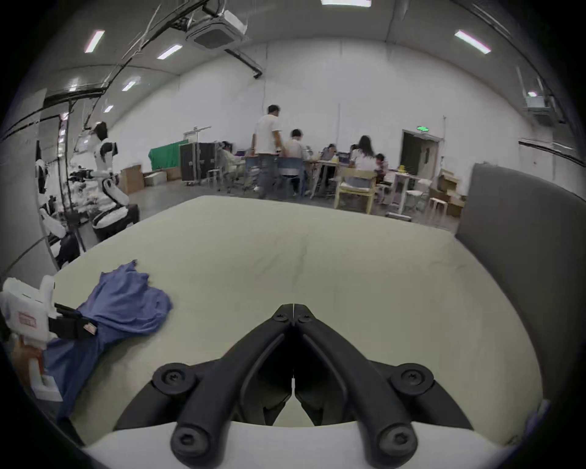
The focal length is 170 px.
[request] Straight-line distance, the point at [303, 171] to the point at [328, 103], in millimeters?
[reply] Looks like 3663 mm.
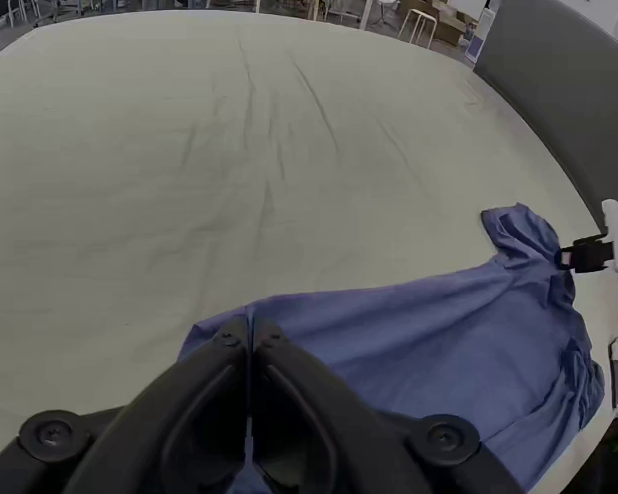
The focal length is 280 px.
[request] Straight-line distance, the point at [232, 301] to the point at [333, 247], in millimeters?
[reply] Looks like 132 mm.
